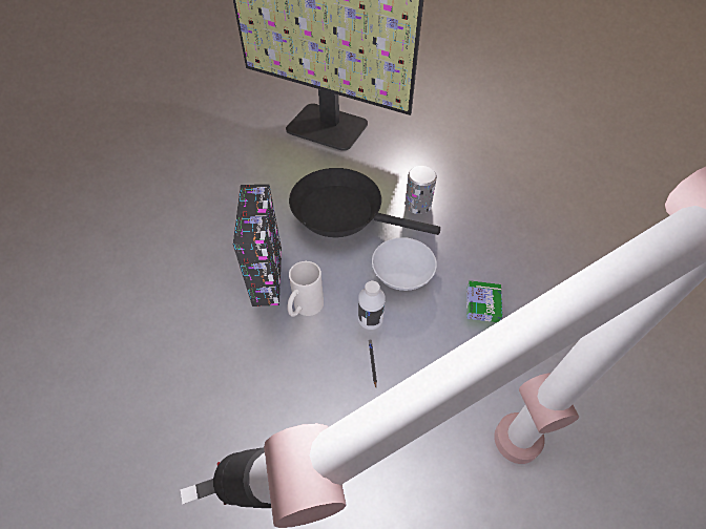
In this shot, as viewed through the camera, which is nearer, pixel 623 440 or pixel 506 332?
pixel 506 332

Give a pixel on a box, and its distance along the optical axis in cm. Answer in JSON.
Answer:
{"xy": [258, 245], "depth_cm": 91.7}

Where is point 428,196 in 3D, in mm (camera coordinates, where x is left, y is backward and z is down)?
(-194, -1210, -175)

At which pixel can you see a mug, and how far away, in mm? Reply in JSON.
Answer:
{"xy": [306, 295], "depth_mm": 1003}

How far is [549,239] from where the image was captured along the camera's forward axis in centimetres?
120.3

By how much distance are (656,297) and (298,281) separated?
0.728 metres

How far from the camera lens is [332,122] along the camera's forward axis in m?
1.475

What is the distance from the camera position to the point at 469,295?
1.065 meters

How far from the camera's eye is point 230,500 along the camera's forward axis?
0.532 meters

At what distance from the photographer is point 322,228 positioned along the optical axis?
1224 mm

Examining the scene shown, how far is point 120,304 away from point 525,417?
88.0 centimetres

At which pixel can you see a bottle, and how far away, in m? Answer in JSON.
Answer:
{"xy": [371, 305], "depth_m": 0.974}

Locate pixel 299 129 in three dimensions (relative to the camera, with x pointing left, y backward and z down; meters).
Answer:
(0.161, -1.468, -0.416)

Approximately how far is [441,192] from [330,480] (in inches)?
39.54

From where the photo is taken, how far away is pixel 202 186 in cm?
132.6

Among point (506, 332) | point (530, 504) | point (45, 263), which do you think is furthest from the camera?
point (45, 263)

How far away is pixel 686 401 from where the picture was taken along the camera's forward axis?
0.933 m

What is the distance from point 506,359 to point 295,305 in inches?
27.61

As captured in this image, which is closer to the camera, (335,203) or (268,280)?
(268,280)

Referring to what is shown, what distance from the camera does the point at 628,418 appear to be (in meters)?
0.914
